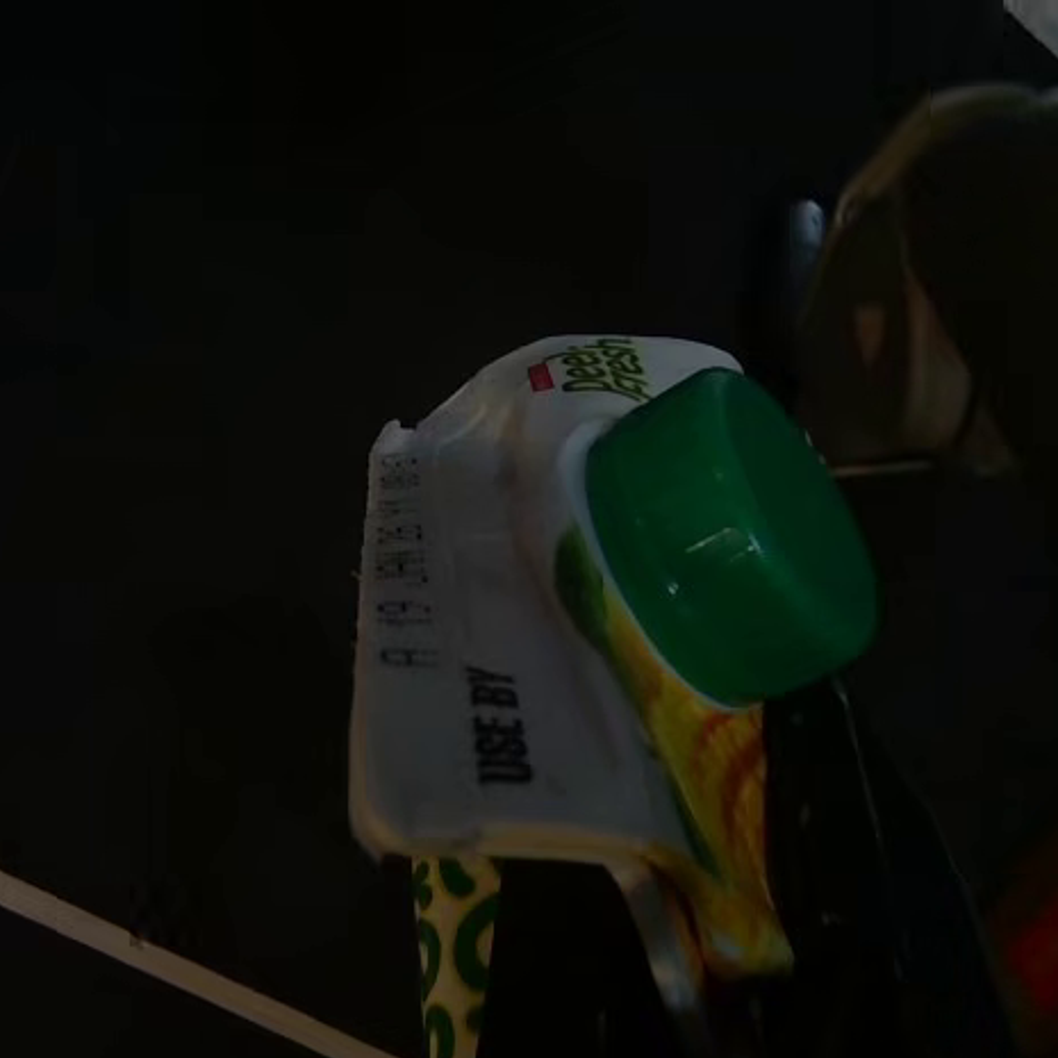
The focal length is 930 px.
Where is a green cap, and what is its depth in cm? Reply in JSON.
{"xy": [729, 540], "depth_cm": 6.5}
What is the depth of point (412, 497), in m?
0.080
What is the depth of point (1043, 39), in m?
0.631
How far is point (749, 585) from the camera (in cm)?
6.6
